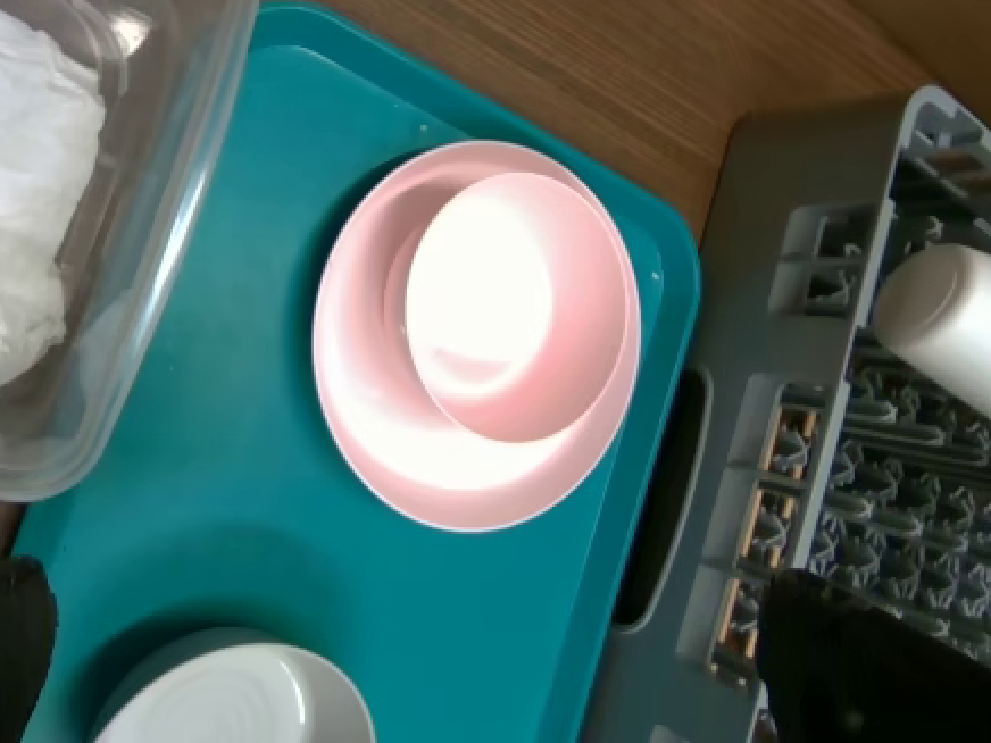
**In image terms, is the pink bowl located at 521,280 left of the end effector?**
No.

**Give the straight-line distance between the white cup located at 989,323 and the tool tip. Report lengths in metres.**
Around 0.355 metres to the white cup located at 989,323.

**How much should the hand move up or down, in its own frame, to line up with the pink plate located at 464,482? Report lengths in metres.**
The gripper's vertical error to the pink plate located at 464,482, expressed in its own frame, is 0.154 metres down.

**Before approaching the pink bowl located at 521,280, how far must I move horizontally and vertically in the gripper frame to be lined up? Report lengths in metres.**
The sideways and vertical offset from the gripper's axis to the pink bowl located at 521,280 is 0.057 metres to the right and 0.069 metres down.

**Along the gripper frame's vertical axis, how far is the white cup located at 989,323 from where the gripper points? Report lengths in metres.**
The up/down offset of the white cup located at 989,323 from the tool axis, in the tool frame, is 0.068 metres down.

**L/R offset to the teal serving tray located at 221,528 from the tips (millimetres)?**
About 81 millimetres to the left, I think.

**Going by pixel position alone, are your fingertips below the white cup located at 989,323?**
Yes.

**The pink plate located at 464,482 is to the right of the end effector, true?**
Yes.

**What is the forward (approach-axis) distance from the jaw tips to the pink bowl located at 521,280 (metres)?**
Close to 0.284 metres.

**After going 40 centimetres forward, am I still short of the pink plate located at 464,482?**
No.

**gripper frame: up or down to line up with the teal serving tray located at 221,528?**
In the gripper's own frame, the vertical direction toward the teal serving tray located at 221,528 is down.

